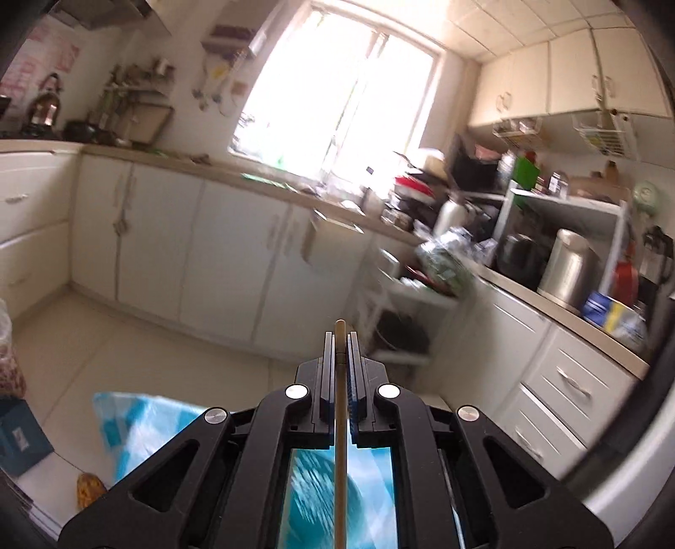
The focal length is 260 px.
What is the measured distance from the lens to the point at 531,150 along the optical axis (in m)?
1.12

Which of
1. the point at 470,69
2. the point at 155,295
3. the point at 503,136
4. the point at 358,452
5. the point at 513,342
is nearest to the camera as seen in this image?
the point at 358,452

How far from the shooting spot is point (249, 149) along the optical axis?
4.685 ft

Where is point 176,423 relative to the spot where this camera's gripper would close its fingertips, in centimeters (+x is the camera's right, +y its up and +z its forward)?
(-24.7, -19.5, 16.7)

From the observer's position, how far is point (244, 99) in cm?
126.1

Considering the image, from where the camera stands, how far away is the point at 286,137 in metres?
1.44

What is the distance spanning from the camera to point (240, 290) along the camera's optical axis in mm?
1075

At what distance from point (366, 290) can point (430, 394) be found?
1.803 feet

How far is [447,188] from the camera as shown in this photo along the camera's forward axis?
1416mm

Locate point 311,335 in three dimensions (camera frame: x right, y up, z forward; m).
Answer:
(-0.114, -0.291, 1.215)

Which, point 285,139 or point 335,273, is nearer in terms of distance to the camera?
point 335,273

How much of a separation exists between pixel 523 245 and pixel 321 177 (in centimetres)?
115.3

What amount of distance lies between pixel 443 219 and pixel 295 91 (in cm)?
121.1

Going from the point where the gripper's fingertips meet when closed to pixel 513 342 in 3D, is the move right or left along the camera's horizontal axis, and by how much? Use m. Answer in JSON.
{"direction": "right", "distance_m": 0.600}

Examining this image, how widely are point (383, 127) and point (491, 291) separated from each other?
1.29 m

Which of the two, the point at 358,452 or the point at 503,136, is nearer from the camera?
the point at 358,452

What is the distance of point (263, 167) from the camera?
4.754 feet

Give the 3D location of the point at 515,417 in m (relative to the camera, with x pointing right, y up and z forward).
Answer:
(0.575, -0.457, 0.590)

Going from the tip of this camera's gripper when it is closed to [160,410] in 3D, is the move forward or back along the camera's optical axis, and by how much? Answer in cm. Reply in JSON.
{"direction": "forward", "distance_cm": 17.0}

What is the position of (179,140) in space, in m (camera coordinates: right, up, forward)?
(-0.961, 0.828, 1.233)

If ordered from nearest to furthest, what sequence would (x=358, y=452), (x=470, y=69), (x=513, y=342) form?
(x=358, y=452)
(x=513, y=342)
(x=470, y=69)

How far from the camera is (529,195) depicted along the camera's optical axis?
904 millimetres

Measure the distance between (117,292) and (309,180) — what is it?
125.8 cm

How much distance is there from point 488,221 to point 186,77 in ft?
6.54

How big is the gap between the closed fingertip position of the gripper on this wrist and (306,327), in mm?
1090

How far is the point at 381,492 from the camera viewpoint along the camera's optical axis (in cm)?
30.7

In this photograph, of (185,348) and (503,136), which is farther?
(503,136)
